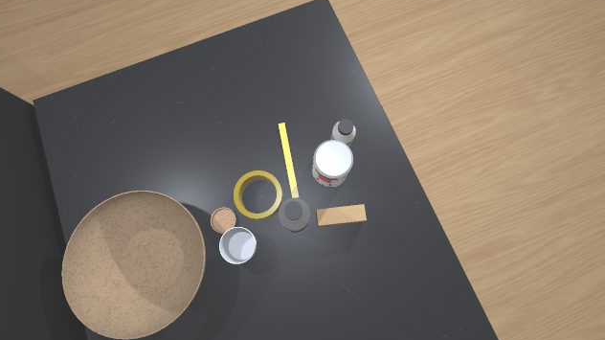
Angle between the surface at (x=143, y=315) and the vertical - 45 deg
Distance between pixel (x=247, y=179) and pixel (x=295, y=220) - 16.9 cm
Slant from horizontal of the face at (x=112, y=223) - 47 deg
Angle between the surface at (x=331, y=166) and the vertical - 90 deg
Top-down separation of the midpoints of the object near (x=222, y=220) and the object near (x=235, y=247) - 6.4 cm
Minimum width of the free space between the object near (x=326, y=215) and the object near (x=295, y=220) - 1.5 cm
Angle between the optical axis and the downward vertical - 13 deg
